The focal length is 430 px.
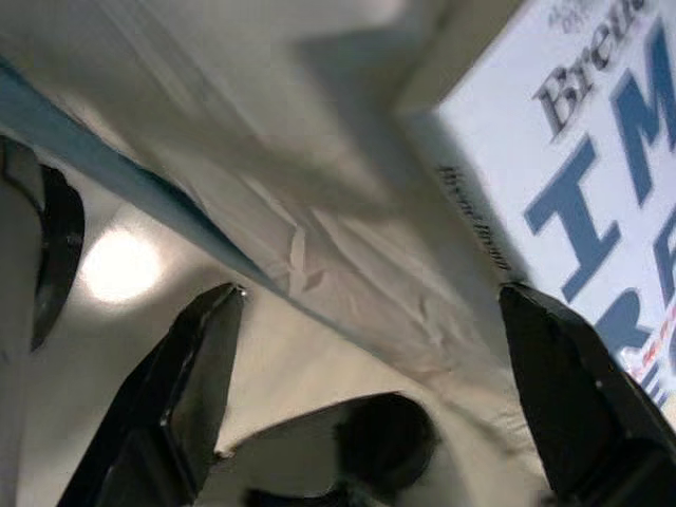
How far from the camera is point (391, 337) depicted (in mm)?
229

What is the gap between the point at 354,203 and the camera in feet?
0.415

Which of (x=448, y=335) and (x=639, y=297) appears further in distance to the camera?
(x=448, y=335)

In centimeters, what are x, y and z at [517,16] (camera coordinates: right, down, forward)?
(3.2, -4.3, 7.8)

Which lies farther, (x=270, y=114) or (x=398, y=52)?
(x=270, y=114)

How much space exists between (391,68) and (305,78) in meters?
0.021

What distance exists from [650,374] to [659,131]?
101 mm

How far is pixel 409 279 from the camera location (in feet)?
0.521

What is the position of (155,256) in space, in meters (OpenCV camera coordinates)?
(-0.235, 0.004, 0.543)

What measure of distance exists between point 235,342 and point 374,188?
54 mm

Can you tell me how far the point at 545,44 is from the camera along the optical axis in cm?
8.4

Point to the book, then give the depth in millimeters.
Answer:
(593, 190), 108 millimeters

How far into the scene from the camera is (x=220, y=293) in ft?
0.323

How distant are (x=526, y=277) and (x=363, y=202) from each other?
48 mm

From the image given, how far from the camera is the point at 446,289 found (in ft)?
0.501

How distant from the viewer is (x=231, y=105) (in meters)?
0.114

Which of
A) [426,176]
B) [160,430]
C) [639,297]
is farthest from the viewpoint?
[639,297]

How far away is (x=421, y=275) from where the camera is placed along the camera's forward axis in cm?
15.1
